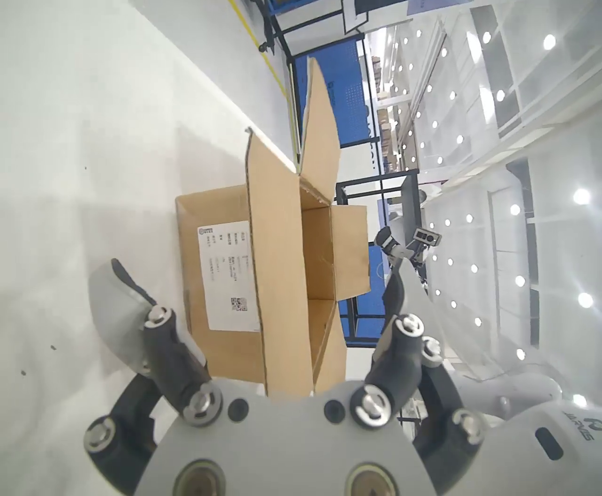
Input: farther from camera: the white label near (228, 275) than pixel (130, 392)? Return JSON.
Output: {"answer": true}
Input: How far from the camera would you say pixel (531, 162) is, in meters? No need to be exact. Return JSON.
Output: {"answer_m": 4.12}
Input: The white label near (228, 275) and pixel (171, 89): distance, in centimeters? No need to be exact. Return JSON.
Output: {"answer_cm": 25}
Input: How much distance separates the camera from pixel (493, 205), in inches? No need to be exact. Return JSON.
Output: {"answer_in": 195}
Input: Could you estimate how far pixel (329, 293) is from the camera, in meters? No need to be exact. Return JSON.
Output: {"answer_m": 0.53}
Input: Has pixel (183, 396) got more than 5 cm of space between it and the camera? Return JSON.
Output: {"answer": true}
